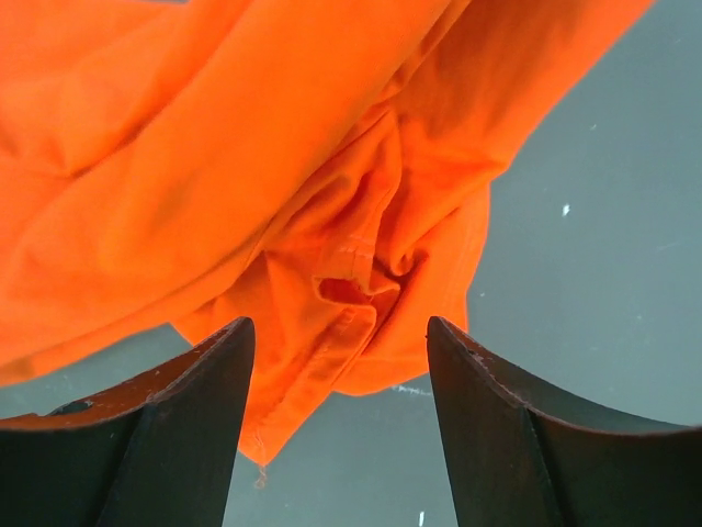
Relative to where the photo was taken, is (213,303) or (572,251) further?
(572,251)

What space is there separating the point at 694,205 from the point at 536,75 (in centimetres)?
17.3

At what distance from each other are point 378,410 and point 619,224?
0.172 metres

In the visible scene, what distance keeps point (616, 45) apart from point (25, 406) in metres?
0.358

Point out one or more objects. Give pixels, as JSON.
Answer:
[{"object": "shirt", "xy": [275, 165]}]

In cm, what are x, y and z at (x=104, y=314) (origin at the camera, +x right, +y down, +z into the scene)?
(-10.1, 1.9, 17.5)

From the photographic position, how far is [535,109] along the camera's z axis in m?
0.165

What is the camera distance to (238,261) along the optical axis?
0.175 meters

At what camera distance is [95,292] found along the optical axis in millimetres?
172

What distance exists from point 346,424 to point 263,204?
119 mm

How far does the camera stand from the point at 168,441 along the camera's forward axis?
7.6 cm

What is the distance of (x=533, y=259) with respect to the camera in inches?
9.23

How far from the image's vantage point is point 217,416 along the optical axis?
105 millimetres

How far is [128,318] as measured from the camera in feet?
0.610

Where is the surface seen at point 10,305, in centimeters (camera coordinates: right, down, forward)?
(-13.7, 1.6, 17.1)

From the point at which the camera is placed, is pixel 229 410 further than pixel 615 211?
No

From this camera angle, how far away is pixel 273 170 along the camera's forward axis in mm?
159

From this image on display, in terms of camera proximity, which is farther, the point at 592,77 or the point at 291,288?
the point at 592,77
